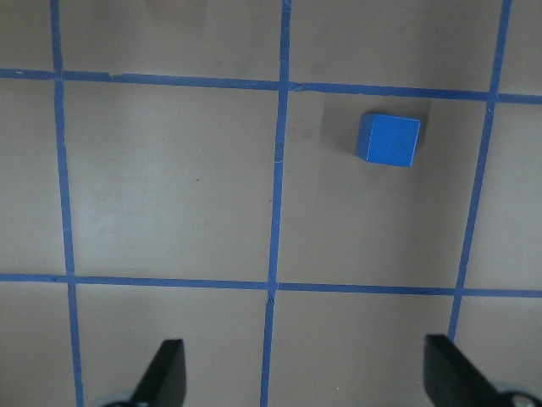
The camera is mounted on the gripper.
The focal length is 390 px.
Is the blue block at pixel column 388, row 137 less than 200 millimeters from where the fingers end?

no

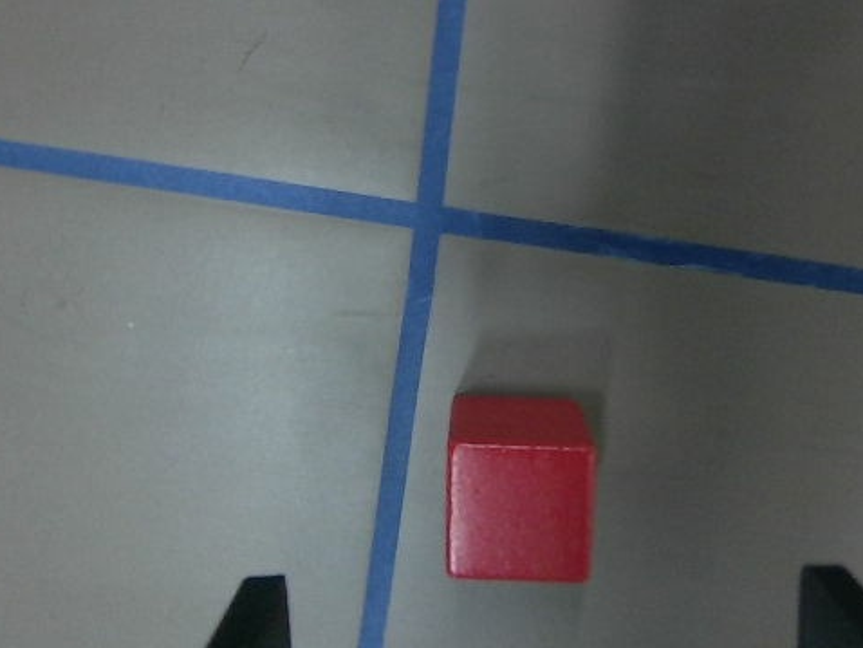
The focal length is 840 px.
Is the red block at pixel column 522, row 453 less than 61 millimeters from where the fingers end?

no

